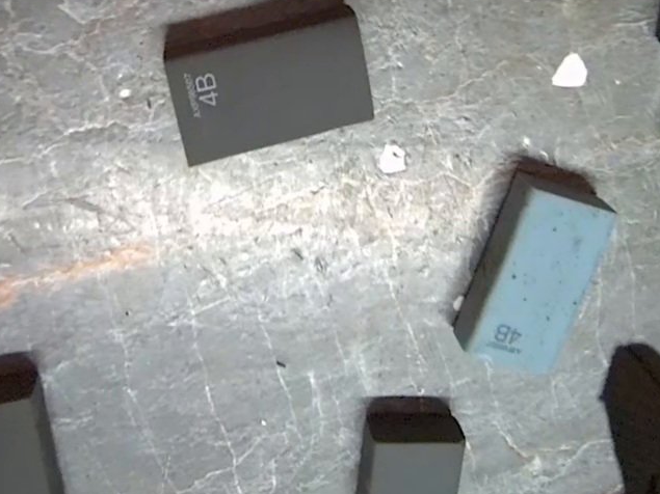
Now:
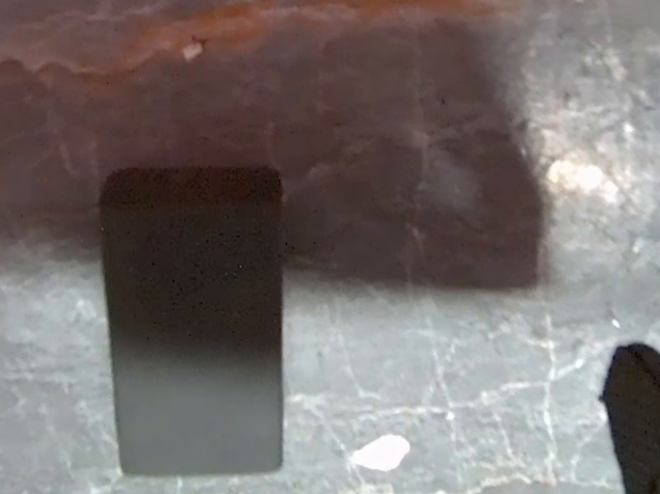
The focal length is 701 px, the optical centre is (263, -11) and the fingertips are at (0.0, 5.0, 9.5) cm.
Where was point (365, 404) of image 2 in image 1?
out of view
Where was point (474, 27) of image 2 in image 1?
[135, 271]
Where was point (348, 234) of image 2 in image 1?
[89, 399]
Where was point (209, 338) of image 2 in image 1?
[4, 483]
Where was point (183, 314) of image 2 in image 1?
out of view
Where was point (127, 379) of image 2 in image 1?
out of view
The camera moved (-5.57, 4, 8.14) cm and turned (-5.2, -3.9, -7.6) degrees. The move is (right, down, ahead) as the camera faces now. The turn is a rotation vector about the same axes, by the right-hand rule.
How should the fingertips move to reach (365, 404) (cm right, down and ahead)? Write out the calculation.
Match in image 1: out of view, so can't triangulate
Estimated depth ≈ 11.5 cm
Right of the camera ≈ 1.7 cm
Down from the camera ≈ 6.4 cm
Offset = (right, down, depth) - fingertips = (1.7, 6.4, 11.5) - (0.0, 5.0, 9.5) = (1.7, 1.4, 2.0) cm
Is that point where the fingertips would close? no
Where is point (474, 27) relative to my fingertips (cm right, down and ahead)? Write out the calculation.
Match in image 1: (135, 271)
Lens distortion: small
With the camera's turn undone = (135, 271) rotated by (5.2, 3.9, 7.6) degrees = (156, 182)
Parallax in x = 156 - 474 = -318 px
Pixels from centre = 156 - 263 = -107 px
Depth = (focal length × move right - pixels from centre × move ahead) / parallax = (701 × (-5.57) - (-107) × 8.14) / (-318) = (-3904.57 - (-870.98)) / (-318) = -3033.59 / (-318) = 9.5 cm
Right of the camera = (x - centre x) × depth / focal length = (474 - 263) × 9.5 / 701 = 2.9 cm
Down from the camera = (y - centre y) × depth / focal length = (27 - (-11)) × 9.5 / 701 = 0.5 cm
Offset = (right, down, depth) - fingertips = (2.9, 0.5, 9.5) - (0.0, 5.0, 9.5) = (2.9, -4.5, 0.0) cm
Is that point where the fingertips would close? no
